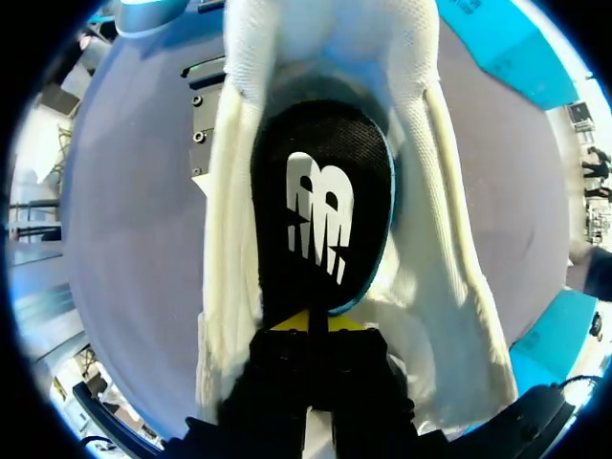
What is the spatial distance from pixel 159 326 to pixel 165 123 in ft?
0.58

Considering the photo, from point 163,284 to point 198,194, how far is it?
0.258 feet

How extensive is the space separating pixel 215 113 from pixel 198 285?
114 mm

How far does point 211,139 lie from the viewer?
72 millimetres

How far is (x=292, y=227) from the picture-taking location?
4.09 inches

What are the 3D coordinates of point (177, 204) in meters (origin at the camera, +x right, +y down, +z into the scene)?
(-0.103, -0.022, 0.119)

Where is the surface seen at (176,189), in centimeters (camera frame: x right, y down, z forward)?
(-10.5, -3.3, 11.8)

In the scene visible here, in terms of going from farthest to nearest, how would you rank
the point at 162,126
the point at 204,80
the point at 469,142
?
the point at 469,142, the point at 162,126, the point at 204,80

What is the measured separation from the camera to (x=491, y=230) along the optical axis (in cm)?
14.2

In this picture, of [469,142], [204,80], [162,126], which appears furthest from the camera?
[469,142]

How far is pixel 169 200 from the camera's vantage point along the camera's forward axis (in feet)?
0.39

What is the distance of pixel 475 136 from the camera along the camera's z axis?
0.440ft

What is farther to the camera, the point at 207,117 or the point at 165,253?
the point at 165,253

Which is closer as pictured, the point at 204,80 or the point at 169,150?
the point at 204,80

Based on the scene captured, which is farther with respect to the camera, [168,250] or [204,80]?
[168,250]

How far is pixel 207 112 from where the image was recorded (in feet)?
0.23

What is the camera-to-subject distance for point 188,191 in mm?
119

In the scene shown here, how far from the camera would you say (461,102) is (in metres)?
0.13

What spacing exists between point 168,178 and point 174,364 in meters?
0.17

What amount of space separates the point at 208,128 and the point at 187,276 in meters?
0.10

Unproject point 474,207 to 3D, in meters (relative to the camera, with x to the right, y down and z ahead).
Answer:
(0.137, -0.025, 0.138)

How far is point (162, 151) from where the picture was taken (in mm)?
114

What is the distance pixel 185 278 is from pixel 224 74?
0.13 metres
